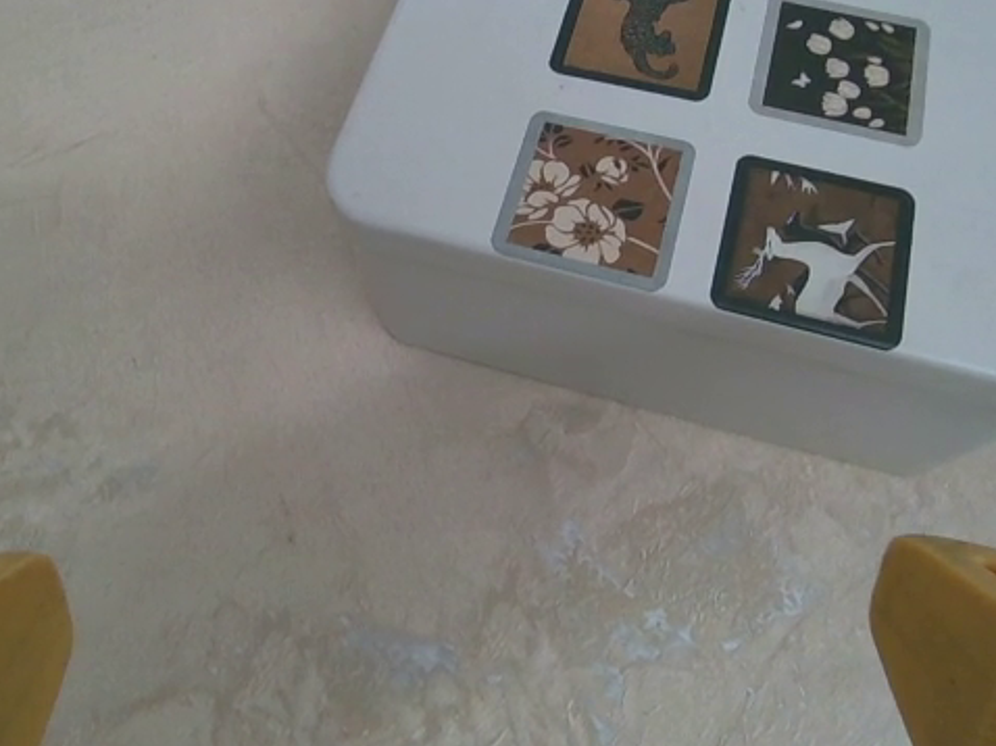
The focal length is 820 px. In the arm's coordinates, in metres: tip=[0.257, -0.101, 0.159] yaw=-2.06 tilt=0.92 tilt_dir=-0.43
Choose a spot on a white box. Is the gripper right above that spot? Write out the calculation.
White box: at (463, 38)
Spot straight below the gripper: (496, 643)
Error right in the image ~ -0.003 m
Error up in the image ~ 0.136 m
Image right, in the arm's axes = (cos(yaw), sin(yaw)) = (cos(-2.06), sin(-2.06)) = (-0.470, -0.883)
Image up, in the arm's axes = (-sin(yaw), cos(yaw)) = (0.883, -0.470)
Move = error right * image right + error up * image up = -0.003 * (-0.470, -0.883) + 0.136 * (0.883, -0.470) = (0.121, -0.061) m
Target = tip + move = (0.257, -0.101) + (0.121, -0.061) = (0.378, -0.162) m
Distance to move = sqrt(0.121**2 + (-0.061)**2) = 0.136 m
Lined up (within 0.02 m)? 0.136 >= 0.02, so no
